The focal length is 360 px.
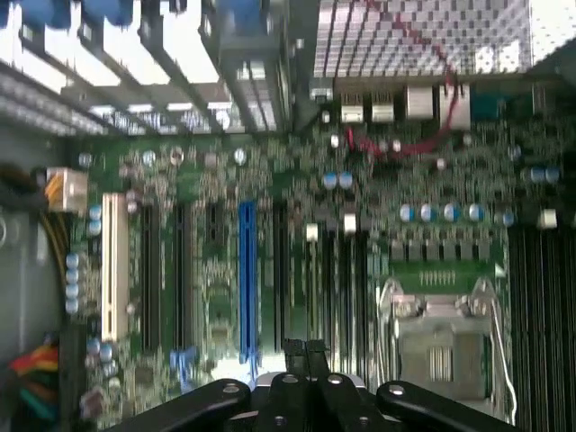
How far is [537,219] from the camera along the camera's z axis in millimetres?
202

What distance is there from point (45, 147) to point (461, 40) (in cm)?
23.5

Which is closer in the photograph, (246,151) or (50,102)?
(50,102)

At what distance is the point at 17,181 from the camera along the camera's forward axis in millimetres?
180

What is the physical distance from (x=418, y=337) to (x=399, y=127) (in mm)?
129

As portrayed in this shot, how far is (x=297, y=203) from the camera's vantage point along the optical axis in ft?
0.725

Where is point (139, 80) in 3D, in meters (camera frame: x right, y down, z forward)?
(-0.061, -0.058, 0.146)

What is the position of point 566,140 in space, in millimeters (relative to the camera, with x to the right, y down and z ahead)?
(175, -50, 219)

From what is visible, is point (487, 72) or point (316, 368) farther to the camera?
point (487, 72)

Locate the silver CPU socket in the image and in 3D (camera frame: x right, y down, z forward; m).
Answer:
[441, 346], at (0.093, 0.076, 0.213)

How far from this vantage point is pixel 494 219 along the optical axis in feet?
0.713

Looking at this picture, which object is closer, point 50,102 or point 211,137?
point 50,102

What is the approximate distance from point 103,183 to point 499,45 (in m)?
0.230

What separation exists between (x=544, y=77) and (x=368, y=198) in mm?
112

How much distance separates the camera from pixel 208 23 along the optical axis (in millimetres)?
115

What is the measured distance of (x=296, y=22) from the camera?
13.5cm

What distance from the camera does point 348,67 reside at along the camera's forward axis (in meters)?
0.177

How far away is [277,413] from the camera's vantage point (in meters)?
0.087
